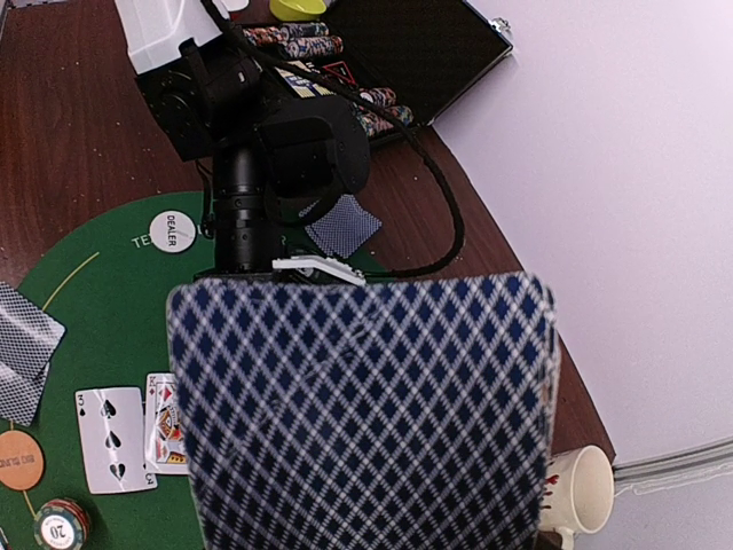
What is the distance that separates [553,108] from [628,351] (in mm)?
412

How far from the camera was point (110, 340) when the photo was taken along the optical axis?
27.8 cm

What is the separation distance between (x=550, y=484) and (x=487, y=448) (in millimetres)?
352

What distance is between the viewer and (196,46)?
0.197 metres

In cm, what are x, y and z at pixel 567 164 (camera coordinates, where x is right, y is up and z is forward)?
(30.9, 17.0, 54.4)

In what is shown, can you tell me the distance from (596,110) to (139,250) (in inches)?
24.56

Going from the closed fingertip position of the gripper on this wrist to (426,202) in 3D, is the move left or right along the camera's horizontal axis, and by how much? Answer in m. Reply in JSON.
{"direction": "right", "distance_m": 0.081}

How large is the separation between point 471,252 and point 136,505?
53.4 cm

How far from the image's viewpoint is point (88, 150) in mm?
334

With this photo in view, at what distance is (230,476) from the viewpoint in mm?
45

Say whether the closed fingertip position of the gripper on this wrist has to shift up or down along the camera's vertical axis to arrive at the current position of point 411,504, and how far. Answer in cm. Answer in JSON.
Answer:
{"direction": "up", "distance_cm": 1.9}

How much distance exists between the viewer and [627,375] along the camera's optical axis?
54.3cm

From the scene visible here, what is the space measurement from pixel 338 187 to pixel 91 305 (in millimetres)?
242

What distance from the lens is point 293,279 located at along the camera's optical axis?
0.949ft

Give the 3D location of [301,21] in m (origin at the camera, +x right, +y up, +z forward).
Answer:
(-0.127, 0.457, 0.599)

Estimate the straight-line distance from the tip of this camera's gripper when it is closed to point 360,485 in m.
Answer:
0.047

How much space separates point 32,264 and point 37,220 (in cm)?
4.7

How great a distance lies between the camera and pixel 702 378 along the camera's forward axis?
0.441 m

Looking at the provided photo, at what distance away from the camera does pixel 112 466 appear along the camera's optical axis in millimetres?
230

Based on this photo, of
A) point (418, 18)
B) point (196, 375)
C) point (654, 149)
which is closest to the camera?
point (196, 375)

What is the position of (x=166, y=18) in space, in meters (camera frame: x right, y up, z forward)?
(-0.124, 0.154, 0.178)

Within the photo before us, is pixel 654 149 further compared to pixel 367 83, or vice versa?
pixel 367 83

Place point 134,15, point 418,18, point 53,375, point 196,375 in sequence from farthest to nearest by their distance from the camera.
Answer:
point 418,18 > point 53,375 > point 134,15 > point 196,375

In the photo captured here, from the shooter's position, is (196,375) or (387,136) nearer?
(196,375)

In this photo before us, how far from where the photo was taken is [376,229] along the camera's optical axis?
0.485 metres

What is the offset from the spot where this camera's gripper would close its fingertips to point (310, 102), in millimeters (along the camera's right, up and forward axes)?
(-42, 168, 148)

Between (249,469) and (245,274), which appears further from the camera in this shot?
(245,274)
